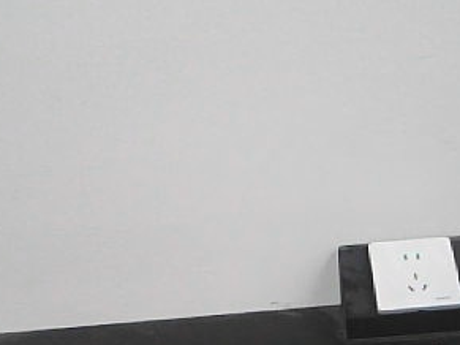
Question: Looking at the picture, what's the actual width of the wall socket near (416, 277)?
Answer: 85mm

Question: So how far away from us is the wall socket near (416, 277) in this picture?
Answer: 778mm

